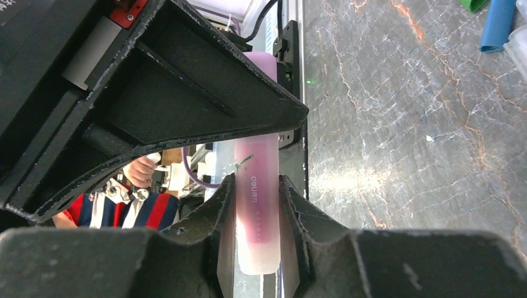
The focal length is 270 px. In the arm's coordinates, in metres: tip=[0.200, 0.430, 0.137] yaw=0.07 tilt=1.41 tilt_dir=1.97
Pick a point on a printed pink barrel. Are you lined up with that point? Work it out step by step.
Printed pink barrel: pixel (255, 154)
Spot straight below the gripper: (412, 195)
Error right in the image ≈ 0.018 m (measured parallel to the ground, though from here the point appears left of the landing spot)
Error up in the image ≈ 0.008 m
Image right, in the arm's axes = (cos(yaw), sin(yaw)) = (cos(0.07), sin(0.07)) = (0.998, 0.070)
Image up, in the arm's axes = (-sin(yaw), cos(yaw)) = (-0.070, 0.998)
Move = error right × image right + error up × image up = 0.018 × (0.998, 0.070) + 0.008 × (-0.070, 0.998) = (0.017, 0.009) m
Goal = tip + move = (0.200, 0.430) + (0.017, 0.009) = (0.217, 0.439) m
Distance to move = √(0.017² + 0.009²) = 0.019 m
Lined up (within 0.02 m)? 0.019 < 0.02, so yes
